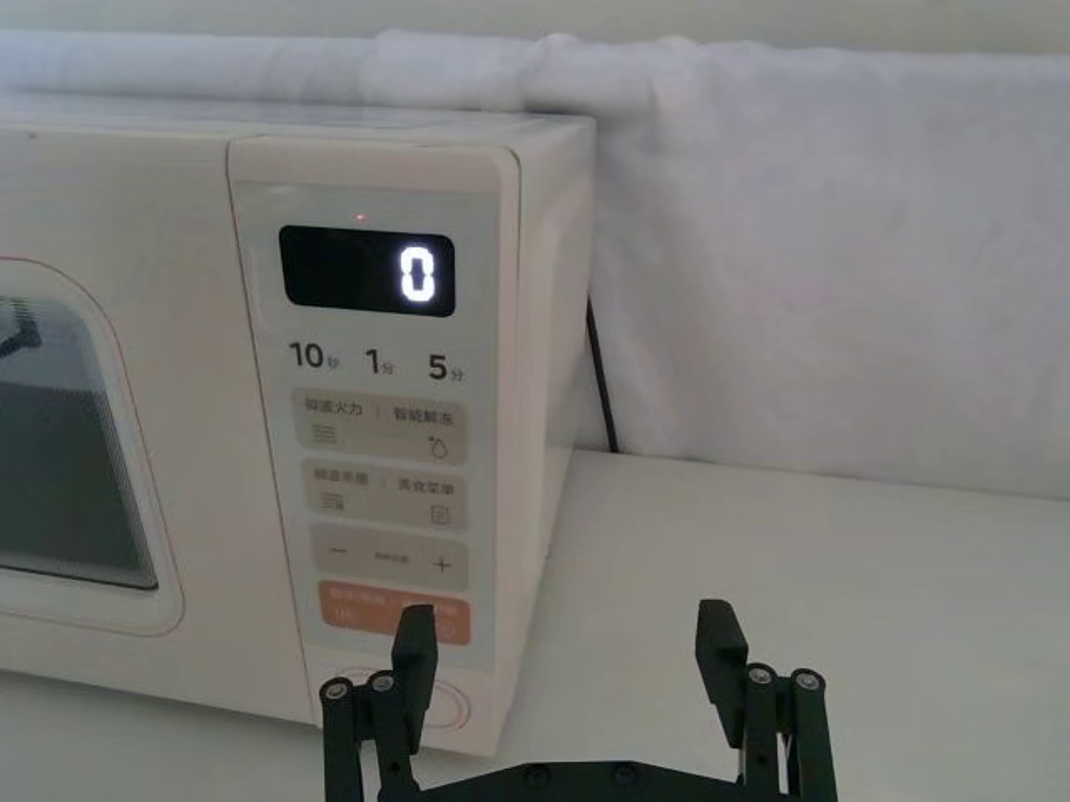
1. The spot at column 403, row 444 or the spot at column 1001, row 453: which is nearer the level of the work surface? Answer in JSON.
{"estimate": "spot at column 1001, row 453"}
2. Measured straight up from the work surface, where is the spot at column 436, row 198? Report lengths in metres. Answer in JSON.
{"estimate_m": 0.240}
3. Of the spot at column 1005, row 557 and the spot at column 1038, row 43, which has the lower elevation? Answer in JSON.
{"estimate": "spot at column 1005, row 557"}
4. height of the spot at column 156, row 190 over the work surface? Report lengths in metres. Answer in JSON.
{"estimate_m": 0.238}
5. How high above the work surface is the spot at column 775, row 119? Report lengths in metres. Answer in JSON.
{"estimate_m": 0.251}
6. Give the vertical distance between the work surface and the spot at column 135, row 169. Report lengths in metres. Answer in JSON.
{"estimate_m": 0.243}
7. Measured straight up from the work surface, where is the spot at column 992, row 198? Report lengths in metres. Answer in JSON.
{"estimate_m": 0.213}
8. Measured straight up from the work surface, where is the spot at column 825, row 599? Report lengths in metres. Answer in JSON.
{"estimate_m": 0.000}
